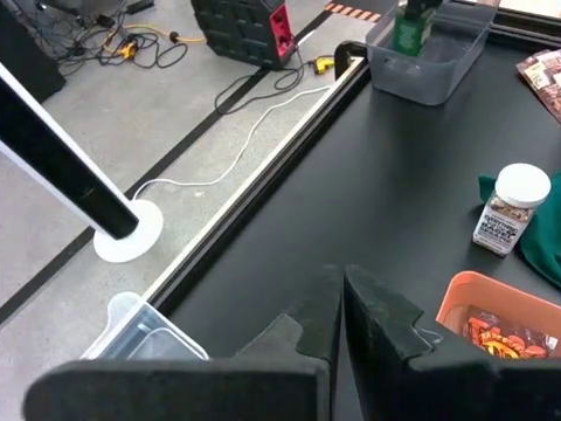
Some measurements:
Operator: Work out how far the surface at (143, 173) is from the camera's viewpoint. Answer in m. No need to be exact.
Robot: About 1.85 m
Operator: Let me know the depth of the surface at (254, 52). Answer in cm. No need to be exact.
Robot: About 208 cm
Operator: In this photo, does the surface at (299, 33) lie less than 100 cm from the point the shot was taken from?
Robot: No
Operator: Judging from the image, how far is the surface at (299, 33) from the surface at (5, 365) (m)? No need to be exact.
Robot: About 2.11 m
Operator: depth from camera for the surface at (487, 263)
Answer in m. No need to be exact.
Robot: About 0.41 m
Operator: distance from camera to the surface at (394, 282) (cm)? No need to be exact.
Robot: About 42 cm
